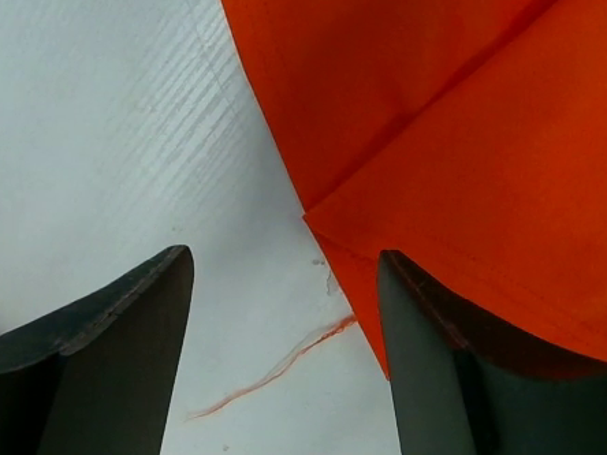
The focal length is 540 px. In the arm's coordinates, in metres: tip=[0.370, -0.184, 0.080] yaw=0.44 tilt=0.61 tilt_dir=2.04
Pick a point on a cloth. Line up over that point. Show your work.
Cloth: pixel (492, 52)
Where the gripper would land: (292, 201)
Gap right in the image: about 0.068 m
Gap up in the image: about 0.056 m
Image right, in the arm's axes = (cos(yaw), sin(yaw)) = (cos(0.44), sin(0.44)) = (0.905, 0.426)
Image up, in the arm's axes = (-sin(yaw), cos(yaw)) = (-0.426, 0.905)
Move = gap right * image right + gap up * image up = 0.068 * (0.905, 0.426) + 0.056 * (-0.426, 0.905) = (0.038, 0.080) m
New position = tip + move = (0.370, -0.184) + (0.038, 0.080) = (0.408, -0.104) m
Length of the move = sqrt(0.038^2 + 0.080^2) = 0.089 m
Lined up already (within 0.02 m)? 0.089 >= 0.02, so no
